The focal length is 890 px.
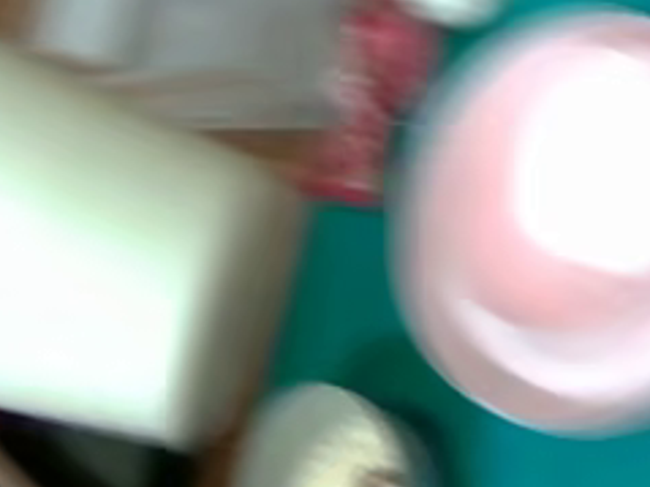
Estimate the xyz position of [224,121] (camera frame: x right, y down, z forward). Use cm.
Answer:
(-7.5, -9.2, 65.5)

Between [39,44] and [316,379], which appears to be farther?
[39,44]

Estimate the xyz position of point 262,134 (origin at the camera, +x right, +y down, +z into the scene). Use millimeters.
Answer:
(-44, -77, 621)

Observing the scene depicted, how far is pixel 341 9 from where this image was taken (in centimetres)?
58.2

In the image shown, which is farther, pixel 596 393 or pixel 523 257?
pixel 523 257

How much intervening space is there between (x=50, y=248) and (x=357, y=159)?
1.157 feet

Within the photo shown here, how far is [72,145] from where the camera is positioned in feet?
0.545

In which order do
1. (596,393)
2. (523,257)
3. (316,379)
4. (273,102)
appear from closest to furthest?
(596,393), (523,257), (316,379), (273,102)

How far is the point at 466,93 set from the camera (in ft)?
1.450

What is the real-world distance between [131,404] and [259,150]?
46.0cm

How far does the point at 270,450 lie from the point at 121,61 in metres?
0.418

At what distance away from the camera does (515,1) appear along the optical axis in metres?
0.463

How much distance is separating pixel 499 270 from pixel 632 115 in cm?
9.7

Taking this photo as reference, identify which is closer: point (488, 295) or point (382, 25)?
point (488, 295)

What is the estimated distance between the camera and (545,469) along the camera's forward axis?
0.399 metres

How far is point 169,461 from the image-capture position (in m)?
0.597

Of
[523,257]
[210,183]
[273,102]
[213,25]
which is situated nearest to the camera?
[210,183]

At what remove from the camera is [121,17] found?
2.493 ft

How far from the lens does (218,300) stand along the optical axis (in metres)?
0.169

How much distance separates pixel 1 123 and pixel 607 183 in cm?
30.3

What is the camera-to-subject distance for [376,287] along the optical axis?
500 millimetres

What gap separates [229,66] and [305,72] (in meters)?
0.103

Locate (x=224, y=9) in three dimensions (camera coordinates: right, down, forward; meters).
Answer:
(-0.081, -0.189, 0.700)
